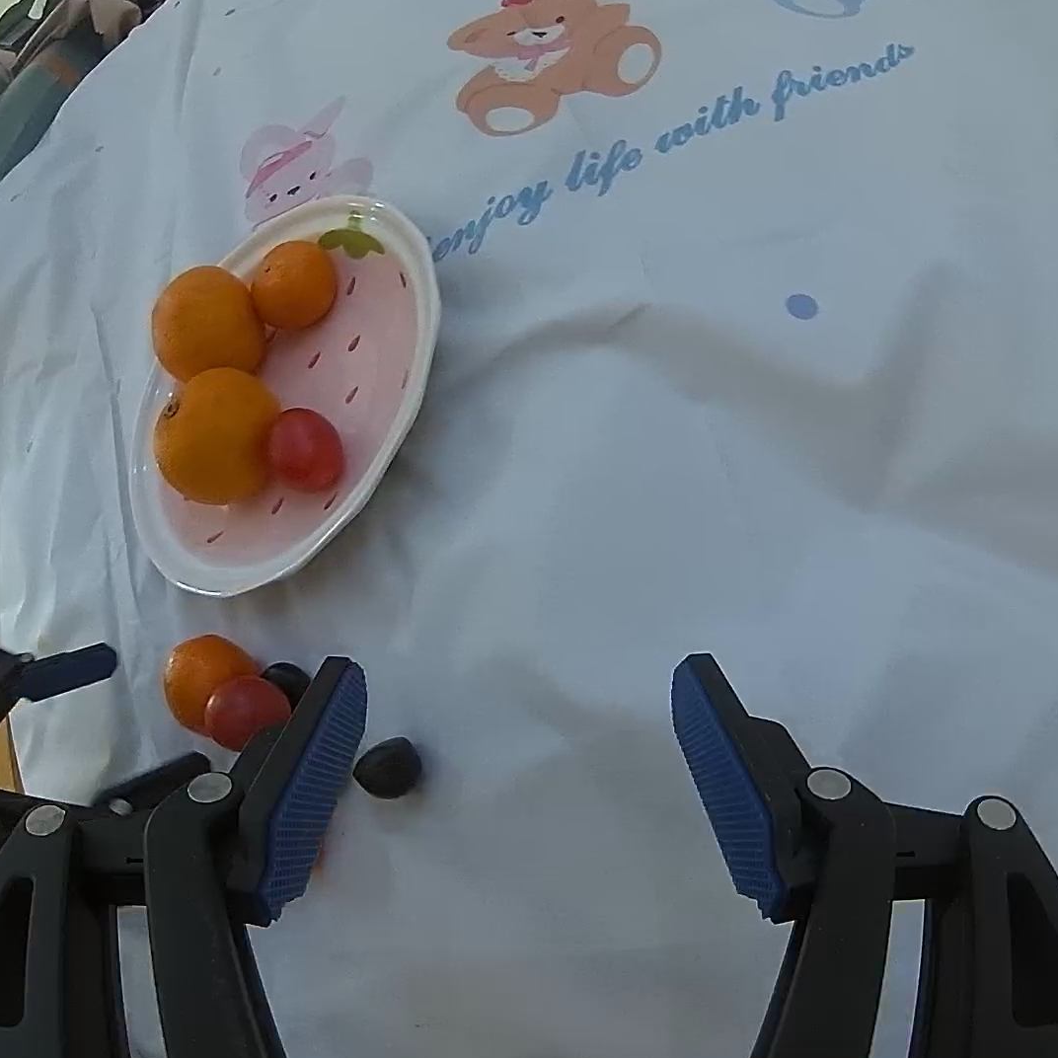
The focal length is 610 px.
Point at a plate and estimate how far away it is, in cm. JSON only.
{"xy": [358, 365], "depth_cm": 25.9}
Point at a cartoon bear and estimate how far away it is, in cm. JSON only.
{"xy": [551, 44], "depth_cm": 24.3}
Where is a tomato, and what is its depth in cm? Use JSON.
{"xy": [304, 446], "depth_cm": 23.0}
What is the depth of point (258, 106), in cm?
34.3
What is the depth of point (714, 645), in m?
0.162
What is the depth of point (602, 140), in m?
0.219
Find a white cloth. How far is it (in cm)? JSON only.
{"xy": [1000, 446], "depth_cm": 13.5}
